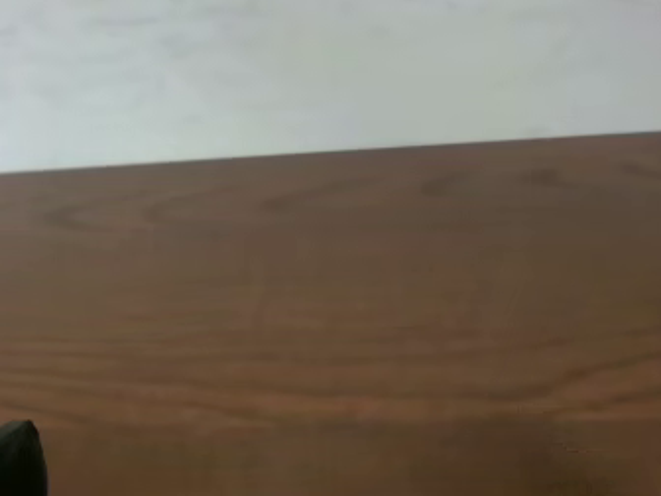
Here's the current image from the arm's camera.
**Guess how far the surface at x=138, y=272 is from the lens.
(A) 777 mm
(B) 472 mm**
B

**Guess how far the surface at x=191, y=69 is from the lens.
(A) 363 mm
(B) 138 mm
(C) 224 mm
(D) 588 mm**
D

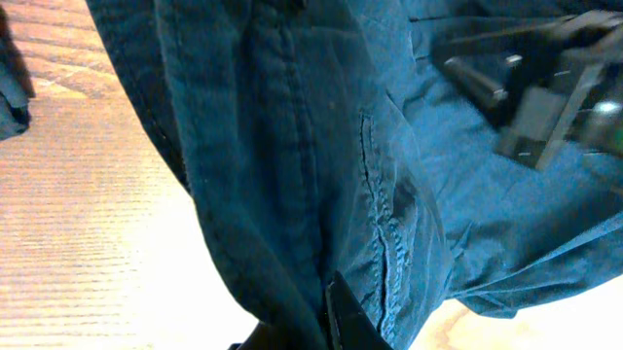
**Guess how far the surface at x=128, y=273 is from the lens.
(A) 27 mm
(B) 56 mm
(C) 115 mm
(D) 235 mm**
D

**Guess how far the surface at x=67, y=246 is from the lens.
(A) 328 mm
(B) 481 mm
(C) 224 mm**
C

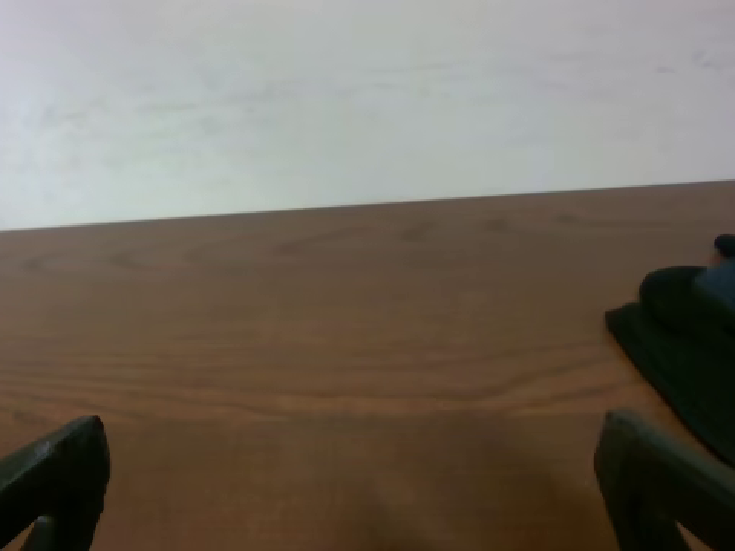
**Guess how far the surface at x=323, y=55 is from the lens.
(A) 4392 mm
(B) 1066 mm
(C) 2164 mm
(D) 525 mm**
D

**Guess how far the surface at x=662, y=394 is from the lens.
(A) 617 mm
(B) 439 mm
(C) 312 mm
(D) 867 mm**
C

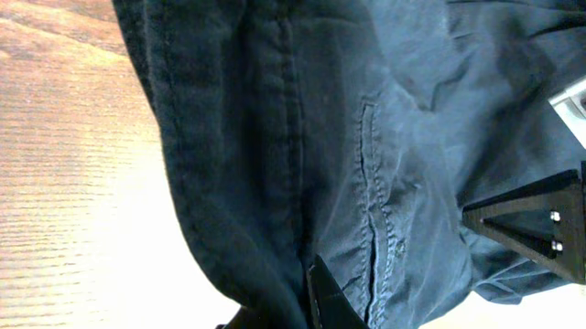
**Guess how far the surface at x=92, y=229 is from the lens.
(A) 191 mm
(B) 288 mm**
A

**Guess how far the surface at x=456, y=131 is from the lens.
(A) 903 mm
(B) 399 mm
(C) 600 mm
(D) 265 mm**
D

